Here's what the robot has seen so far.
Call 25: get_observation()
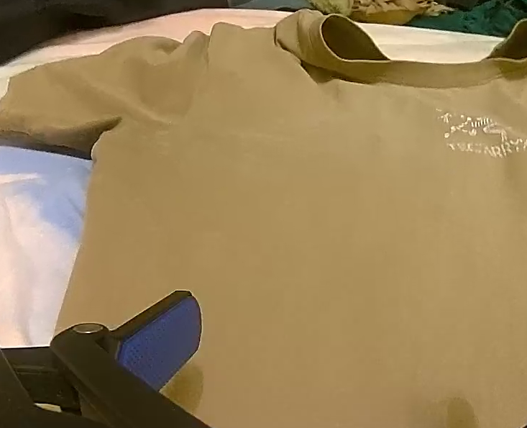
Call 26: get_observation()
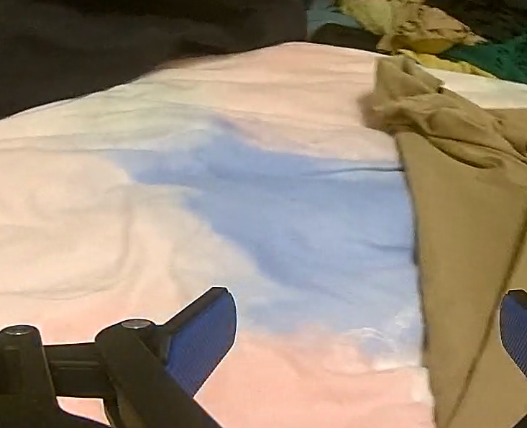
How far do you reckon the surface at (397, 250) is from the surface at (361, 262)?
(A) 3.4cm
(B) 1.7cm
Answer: (A)
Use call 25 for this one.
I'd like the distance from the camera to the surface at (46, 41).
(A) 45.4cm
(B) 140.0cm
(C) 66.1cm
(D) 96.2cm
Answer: (A)
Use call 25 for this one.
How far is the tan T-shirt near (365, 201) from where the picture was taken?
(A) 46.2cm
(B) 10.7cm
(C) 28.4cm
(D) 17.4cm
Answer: (C)
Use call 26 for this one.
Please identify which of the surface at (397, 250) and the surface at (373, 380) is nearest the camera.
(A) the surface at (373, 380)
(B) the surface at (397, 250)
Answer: (A)
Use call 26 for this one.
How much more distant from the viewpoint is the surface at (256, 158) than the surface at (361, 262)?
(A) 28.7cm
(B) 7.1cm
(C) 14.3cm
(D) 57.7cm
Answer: (B)
